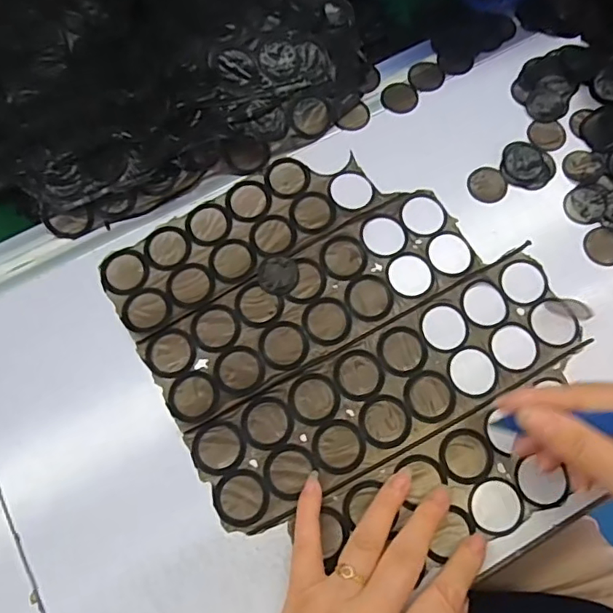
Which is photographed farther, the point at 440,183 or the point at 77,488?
the point at 440,183

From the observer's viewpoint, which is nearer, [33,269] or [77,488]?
[77,488]

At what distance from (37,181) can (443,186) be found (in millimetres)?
282

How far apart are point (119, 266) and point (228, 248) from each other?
0.07m

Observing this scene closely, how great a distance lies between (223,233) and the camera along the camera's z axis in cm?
37.8

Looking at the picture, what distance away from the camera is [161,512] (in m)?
0.33

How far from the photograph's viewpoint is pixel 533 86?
40.7cm

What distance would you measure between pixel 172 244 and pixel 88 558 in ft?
0.67

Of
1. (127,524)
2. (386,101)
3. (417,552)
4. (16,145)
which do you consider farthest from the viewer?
(386,101)

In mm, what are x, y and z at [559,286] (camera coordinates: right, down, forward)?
(172, -14, 364)

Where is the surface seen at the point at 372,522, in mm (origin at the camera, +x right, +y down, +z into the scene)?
(37, 122, 304)

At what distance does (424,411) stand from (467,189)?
16.2cm

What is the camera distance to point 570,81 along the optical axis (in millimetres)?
407

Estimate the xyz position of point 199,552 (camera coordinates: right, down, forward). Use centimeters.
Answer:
(-6.4, 14.6, 31.9)

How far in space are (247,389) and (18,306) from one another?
0.17 m

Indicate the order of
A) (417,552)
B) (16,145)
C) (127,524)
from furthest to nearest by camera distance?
1. (16,145)
2. (127,524)
3. (417,552)

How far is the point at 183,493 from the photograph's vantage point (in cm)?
32.8

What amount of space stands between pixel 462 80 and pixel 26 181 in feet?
1.07

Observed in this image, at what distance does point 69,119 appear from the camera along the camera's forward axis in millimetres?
374

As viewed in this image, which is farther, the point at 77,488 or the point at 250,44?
the point at 250,44

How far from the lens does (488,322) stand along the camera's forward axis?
357 mm

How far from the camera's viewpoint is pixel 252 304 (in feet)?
1.19

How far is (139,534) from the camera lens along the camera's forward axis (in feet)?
1.06
